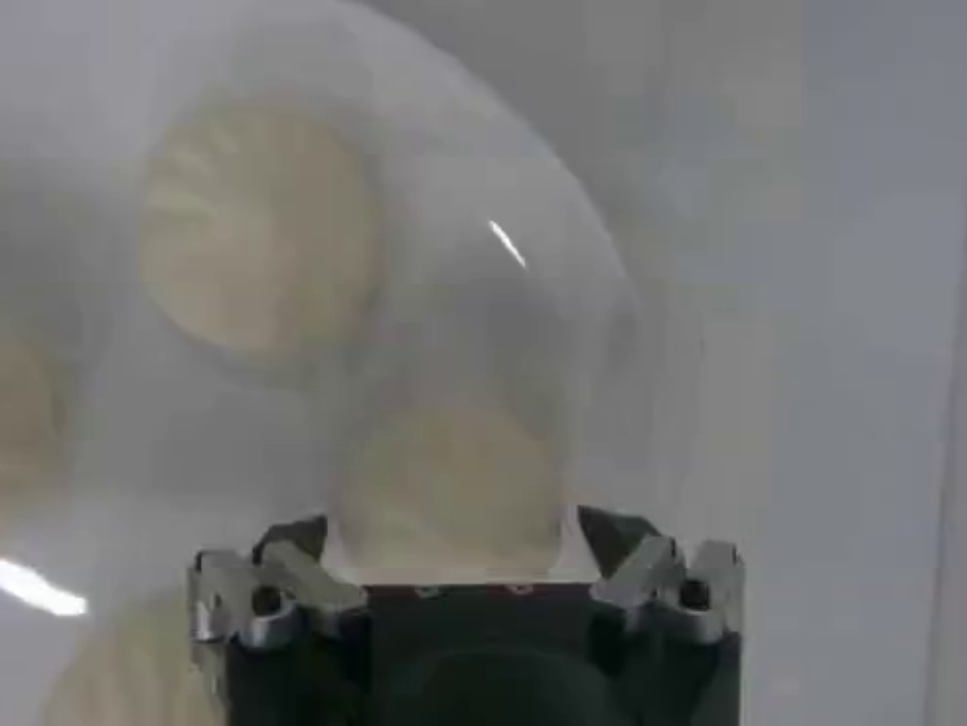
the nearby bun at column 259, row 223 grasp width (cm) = 7.7
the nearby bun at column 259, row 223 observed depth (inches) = 8.7
